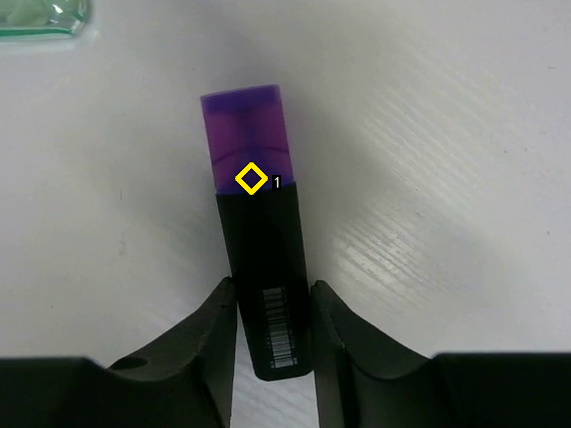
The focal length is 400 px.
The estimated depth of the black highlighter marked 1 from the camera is 4.9in.
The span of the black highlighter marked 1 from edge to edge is 1.0in.
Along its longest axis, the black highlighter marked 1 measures 4.1in.
